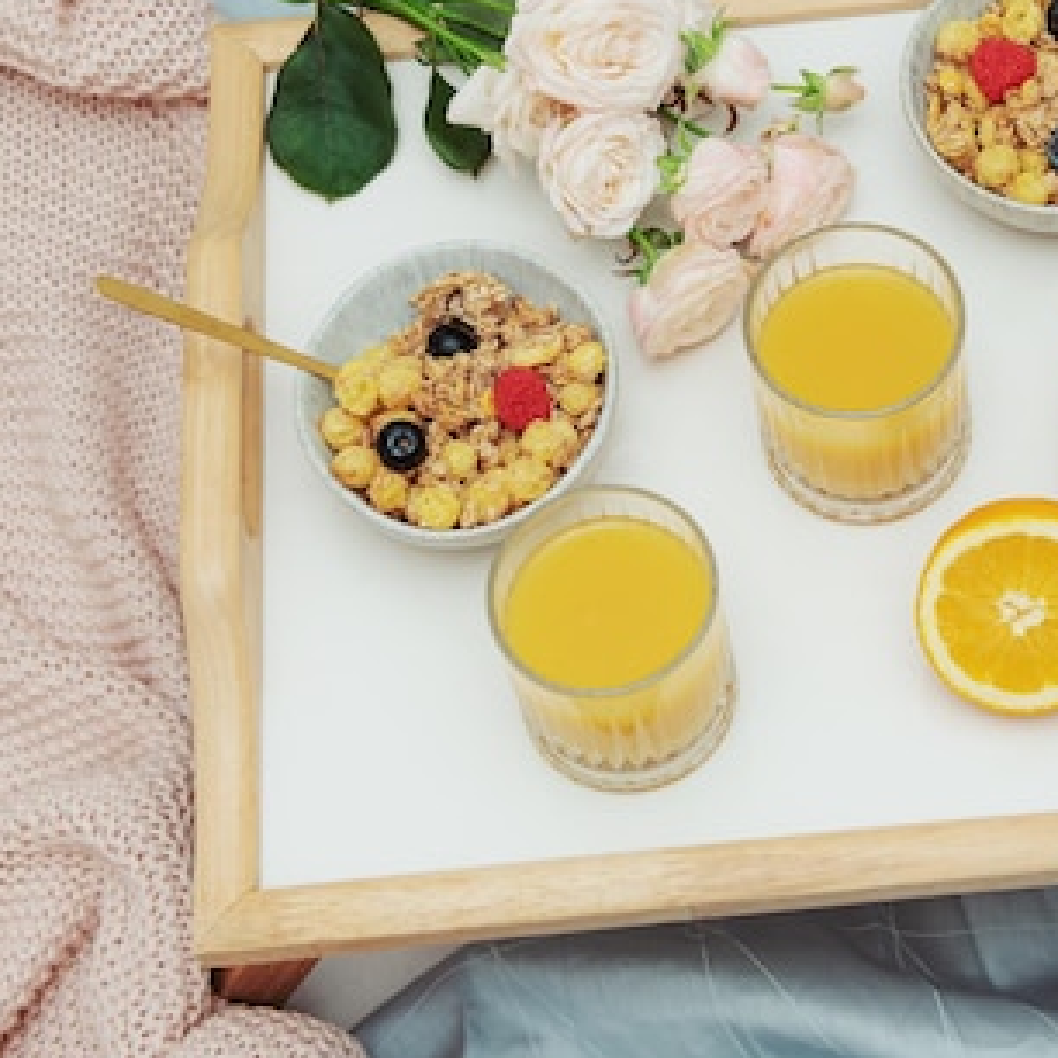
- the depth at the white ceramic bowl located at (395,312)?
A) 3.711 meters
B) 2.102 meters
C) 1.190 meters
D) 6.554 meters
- C
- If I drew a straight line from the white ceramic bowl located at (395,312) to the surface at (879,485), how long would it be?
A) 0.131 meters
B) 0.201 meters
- B
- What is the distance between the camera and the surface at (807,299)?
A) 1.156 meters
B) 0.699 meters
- A
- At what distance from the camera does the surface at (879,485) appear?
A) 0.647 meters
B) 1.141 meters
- B
